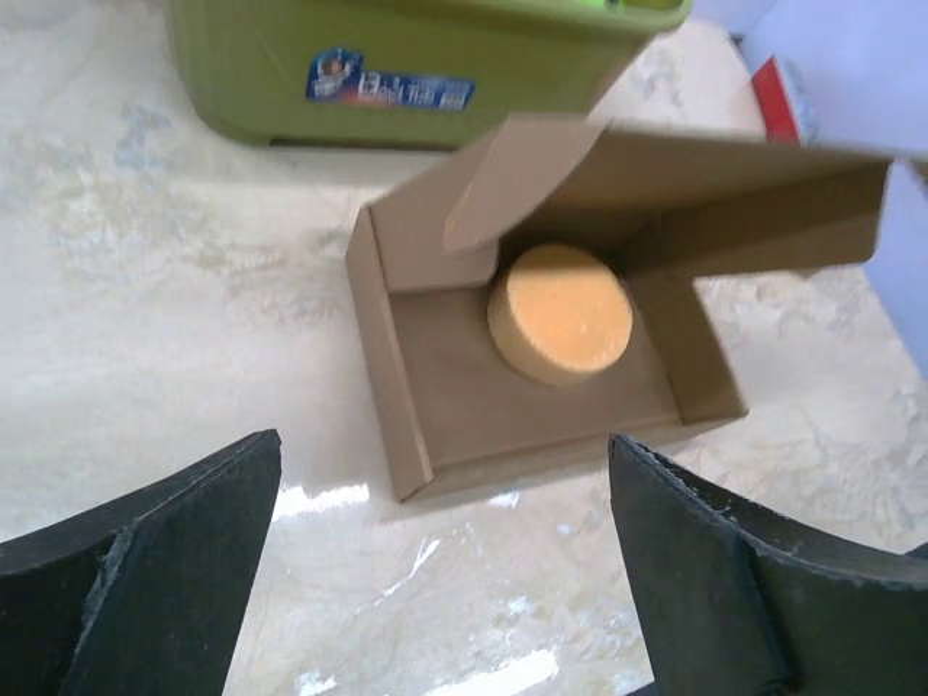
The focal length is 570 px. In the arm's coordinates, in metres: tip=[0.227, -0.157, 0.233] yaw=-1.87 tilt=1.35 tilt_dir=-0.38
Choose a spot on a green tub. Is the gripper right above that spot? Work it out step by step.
Green tub: at (392, 73)
Spot straight below the gripper: (321, 557)
Gap right in the image ≈ -0.006 m (measured parallel to the ground, though from here the point appears right of the landing spot)
Gap up in the image ≈ 0.290 m
Image right, in the arm's axes = (cos(yaw), sin(yaw)) = (cos(-1.87), sin(-1.87)) = (-0.295, -0.956)
Image up, in the arm's axes = (-sin(yaw), cos(yaw)) = (0.956, -0.295)
Move = gap right * image right + gap up * image up = -0.006 * (-0.295, -0.956) + 0.290 * (0.956, -0.295) = (0.279, -0.080) m
Goal = tip + move = (0.227, -0.157) + (0.279, -0.080) = (0.506, -0.237) m
Distance to move = sqrt(0.279^2 + (-0.080)^2) = 0.290 m
Lined up (within 0.02 m)? 0.290 >= 0.02, so no
